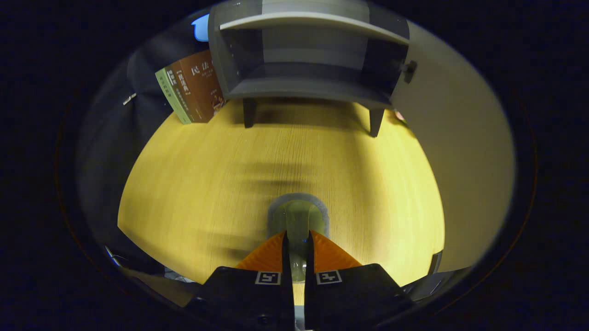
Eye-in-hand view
Input: Say which is nearer to the lens: the surface at (219, 92) or the grey cabinet @ (303, 88).
Output: The grey cabinet @ (303, 88).
Input: What's the extra depth of the surface at (295, 99) beyond the surface at (252, 248)?
Output: Around 8.5 centimeters.
Input: Range to the wooden tabletop @ (206, 183)?
Output: Around 12.9 centimeters.
Input: camera distance: the surface at (374, 208) less than the surface at (378, 162)? Return a boolean.
Output: True
Input: Depth reading at the surface at (368, 238)?
Output: Around 11.0 centimeters.
